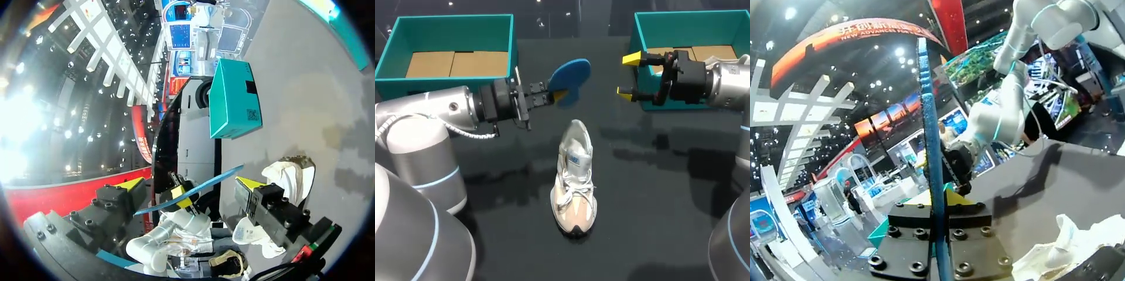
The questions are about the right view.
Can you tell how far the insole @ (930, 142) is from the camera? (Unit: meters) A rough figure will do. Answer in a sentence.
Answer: The insole @ (930, 142) lies at roughly 0.08m from the camera.
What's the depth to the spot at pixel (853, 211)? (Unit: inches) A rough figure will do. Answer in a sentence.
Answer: From the lens, the spot at pixel (853, 211) is about 188in away.
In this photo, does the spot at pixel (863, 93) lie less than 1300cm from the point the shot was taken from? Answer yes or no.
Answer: yes
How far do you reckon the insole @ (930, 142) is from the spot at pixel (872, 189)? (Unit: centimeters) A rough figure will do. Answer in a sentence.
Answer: The real-world distance between the insole @ (930, 142) and the spot at pixel (872, 189) is approximately 621cm.
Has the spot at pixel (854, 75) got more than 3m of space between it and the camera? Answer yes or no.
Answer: yes
